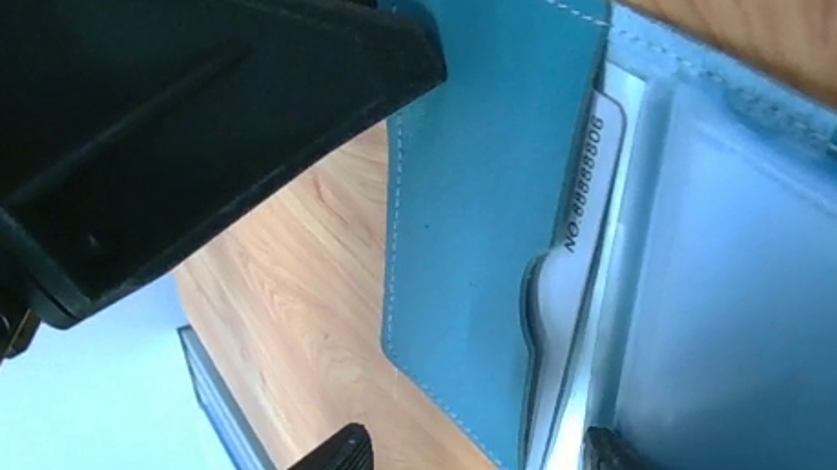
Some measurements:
Query: How much reach is still needed along the approach axis to get level with the whitish credit card located at (580, 255)?
Result: 18 mm
Query: How much further along its pointing direction must the tool tip go to reach the level of the card holder located at (475, 219)?
Result: 39 mm
Query: lateral delta fingertips to the whitish credit card located at (580, 255)
Result: 18 mm to the right
